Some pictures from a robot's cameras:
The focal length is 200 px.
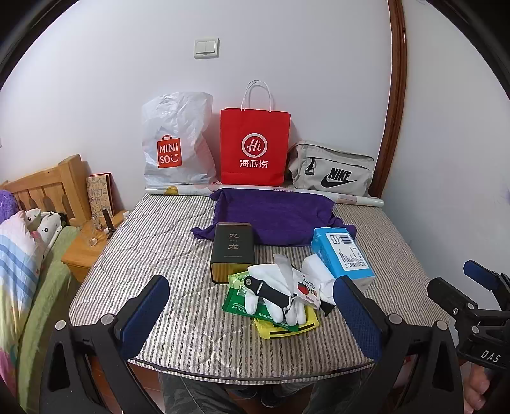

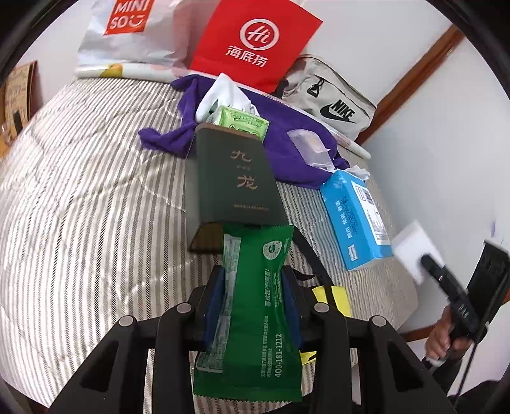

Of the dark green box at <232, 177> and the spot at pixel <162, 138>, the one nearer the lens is the dark green box at <232, 177>.
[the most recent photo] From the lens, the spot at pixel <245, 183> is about six inches away.
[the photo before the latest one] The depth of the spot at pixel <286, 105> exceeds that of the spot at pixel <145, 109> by five inches.
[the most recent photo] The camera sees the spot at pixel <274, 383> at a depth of three inches.
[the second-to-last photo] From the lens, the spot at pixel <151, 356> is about nine inches away.
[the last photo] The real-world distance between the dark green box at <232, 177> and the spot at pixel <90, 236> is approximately six inches.
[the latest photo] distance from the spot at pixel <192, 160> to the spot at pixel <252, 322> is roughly six inches
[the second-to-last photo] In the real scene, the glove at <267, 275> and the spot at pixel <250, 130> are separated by eighteen inches, point to point.
